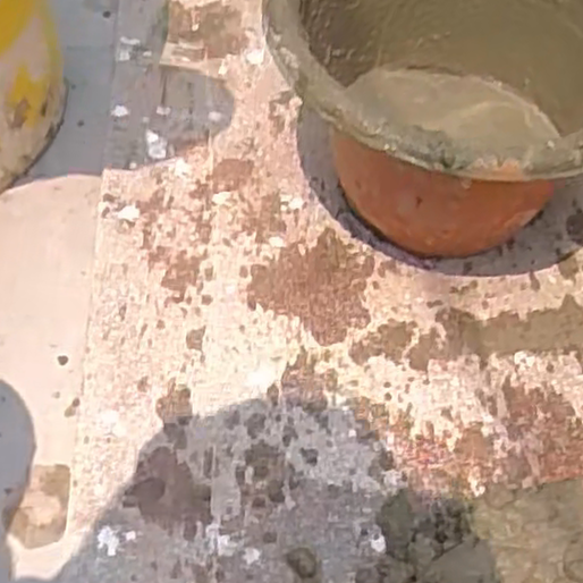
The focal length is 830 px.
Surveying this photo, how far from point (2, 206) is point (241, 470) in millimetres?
285

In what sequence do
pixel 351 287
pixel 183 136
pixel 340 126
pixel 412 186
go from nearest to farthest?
1. pixel 340 126
2. pixel 412 186
3. pixel 351 287
4. pixel 183 136

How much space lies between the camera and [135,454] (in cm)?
51.9

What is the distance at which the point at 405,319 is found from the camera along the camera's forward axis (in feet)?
1.891

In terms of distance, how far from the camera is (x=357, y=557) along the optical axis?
1.593 ft

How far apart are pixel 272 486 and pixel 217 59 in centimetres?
37.6

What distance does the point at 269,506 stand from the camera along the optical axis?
19.87 inches

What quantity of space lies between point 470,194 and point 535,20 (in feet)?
0.631

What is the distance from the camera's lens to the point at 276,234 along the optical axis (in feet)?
2.010

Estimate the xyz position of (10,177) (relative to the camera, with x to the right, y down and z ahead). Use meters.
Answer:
(-0.214, -0.087, 0.640)

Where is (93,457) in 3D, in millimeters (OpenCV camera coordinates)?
(-123, 103, 519)

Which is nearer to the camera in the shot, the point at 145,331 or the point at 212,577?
the point at 212,577

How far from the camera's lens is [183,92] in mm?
689

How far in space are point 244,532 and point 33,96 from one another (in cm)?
34.9

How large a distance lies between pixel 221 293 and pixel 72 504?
17.2cm

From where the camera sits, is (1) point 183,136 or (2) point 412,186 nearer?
(2) point 412,186

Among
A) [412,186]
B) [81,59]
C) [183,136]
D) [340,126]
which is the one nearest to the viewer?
[340,126]

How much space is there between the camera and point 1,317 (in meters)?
0.582

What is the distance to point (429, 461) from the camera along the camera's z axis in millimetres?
519

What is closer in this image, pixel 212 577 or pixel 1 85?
pixel 212 577

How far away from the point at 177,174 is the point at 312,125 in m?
0.113

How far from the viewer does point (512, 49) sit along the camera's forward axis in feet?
2.084

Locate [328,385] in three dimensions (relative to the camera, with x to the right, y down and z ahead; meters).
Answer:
(0.025, 0.062, 0.549)
